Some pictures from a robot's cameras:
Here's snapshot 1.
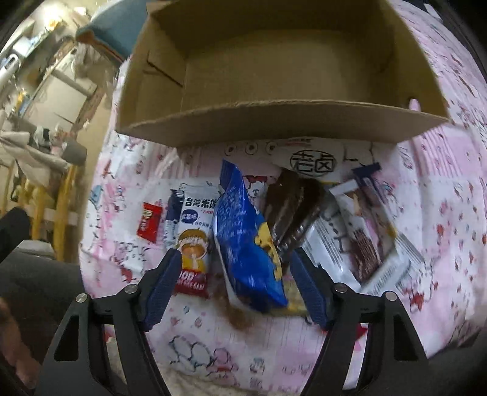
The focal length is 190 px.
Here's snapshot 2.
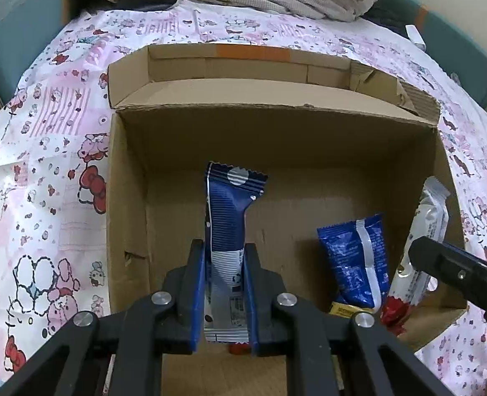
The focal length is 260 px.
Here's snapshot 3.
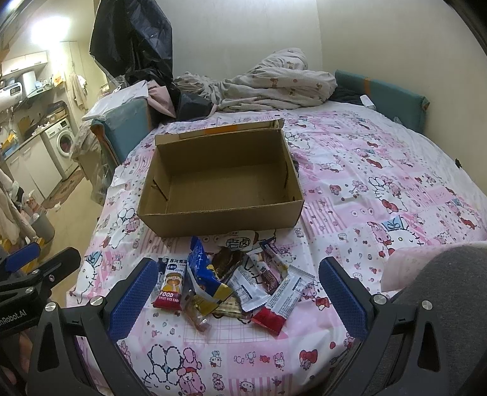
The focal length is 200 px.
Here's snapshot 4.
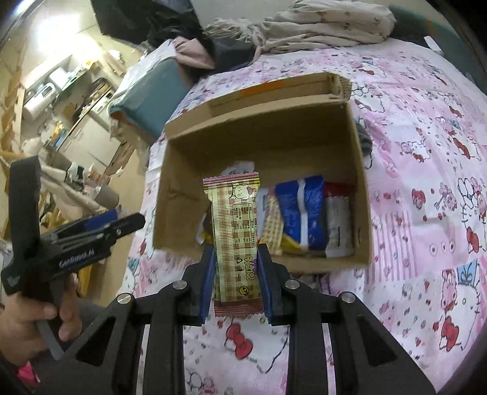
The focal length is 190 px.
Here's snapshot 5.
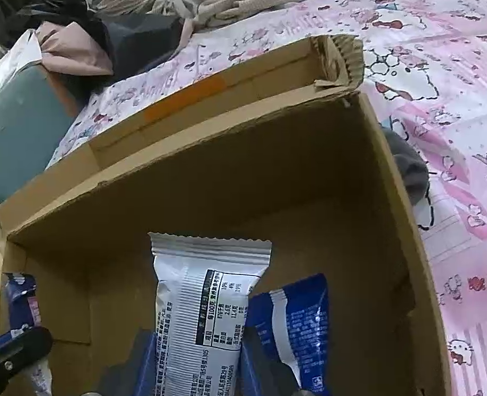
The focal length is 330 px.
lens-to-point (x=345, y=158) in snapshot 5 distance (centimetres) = 19.4
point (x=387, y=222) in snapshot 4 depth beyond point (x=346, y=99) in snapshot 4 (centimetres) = 3.6
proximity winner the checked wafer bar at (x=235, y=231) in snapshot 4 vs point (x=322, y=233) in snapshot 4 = checked wafer bar at (x=235, y=231) in snapshot 4
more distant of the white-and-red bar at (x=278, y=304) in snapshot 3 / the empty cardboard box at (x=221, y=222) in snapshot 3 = empty cardboard box
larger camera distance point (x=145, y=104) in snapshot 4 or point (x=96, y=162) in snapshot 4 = point (x=96, y=162) in snapshot 4
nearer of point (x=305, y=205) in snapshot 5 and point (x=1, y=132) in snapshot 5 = point (x=305, y=205) in snapshot 5
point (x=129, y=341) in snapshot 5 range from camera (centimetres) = 25.3
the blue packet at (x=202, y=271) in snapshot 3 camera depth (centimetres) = 24.0
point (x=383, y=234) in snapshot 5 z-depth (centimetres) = 19.3
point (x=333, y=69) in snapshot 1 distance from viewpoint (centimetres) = 16.0
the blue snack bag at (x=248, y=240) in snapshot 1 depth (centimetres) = 11.0
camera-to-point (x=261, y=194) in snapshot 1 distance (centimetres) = 18.1
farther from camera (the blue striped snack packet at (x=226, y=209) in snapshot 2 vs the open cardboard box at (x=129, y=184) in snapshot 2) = open cardboard box
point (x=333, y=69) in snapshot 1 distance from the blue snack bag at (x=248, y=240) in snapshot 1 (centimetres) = 21.8
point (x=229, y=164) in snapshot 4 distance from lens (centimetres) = 33.7
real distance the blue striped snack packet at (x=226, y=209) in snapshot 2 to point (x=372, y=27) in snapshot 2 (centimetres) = 117.0
